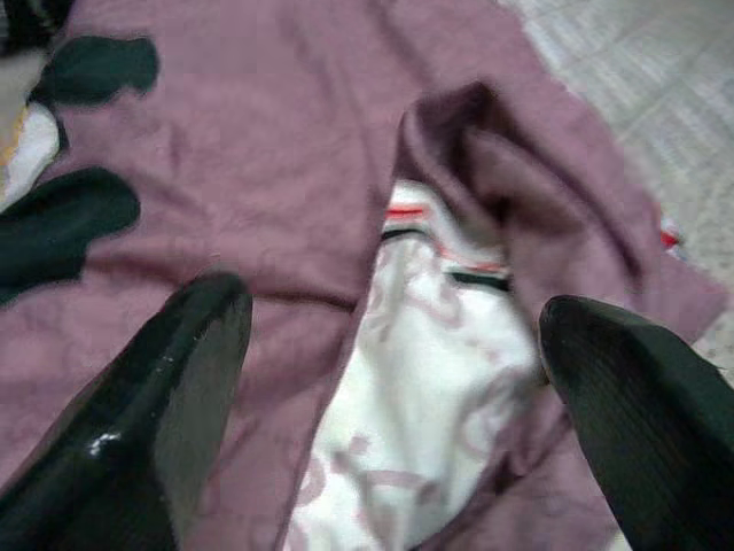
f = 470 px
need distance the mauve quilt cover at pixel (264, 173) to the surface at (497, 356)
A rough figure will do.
16 centimetres.

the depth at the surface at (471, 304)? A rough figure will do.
16 centimetres.

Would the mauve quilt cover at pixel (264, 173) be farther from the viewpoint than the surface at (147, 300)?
Yes.

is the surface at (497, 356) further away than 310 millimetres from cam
No.

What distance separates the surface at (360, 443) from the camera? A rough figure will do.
13 centimetres.

